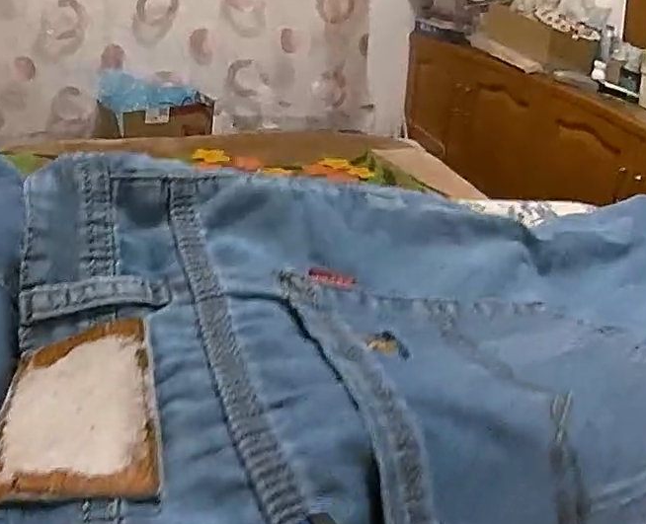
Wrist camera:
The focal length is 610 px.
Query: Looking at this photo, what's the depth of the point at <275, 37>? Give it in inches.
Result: Estimated at 78.3 in.
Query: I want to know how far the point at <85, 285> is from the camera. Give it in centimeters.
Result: About 20.6 cm from the camera.
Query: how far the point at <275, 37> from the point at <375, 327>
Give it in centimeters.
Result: Approximately 193.9 cm.
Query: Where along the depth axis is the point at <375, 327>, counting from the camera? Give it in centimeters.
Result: Depth: 22.4 cm.
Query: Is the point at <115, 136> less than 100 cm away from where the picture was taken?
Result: No
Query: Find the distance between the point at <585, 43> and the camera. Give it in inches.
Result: About 66.7 in from the camera.
